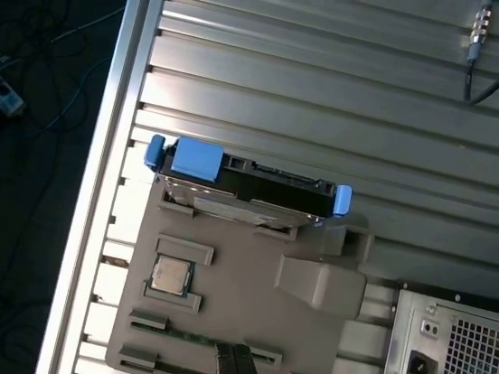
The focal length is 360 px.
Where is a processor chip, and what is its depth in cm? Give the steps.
Location: (170, 275)
Edges: (152, 271), (188, 280)
Apparent size = sqrt((188 - 152)^2 + (280 - 271)^2) = 37 px
Actual size: about 3.5 cm
Distance from the camera = focal length * actual size / apparent size = 360 * 3.5 / 37 = 34.1 cm
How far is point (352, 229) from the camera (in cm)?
31.6
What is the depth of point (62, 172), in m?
1.171
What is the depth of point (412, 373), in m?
0.325
